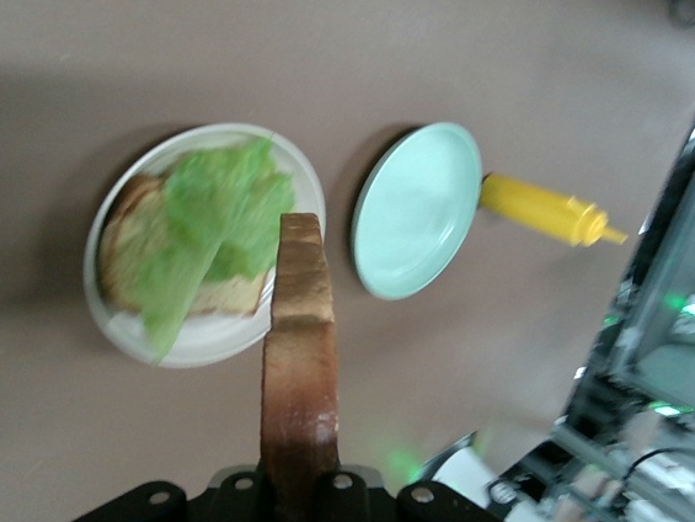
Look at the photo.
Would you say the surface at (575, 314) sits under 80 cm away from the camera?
no
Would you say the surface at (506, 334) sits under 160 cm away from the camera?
yes
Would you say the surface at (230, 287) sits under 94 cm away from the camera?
yes
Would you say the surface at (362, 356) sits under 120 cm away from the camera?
yes
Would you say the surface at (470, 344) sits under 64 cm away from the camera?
no
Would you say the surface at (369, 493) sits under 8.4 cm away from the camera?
no
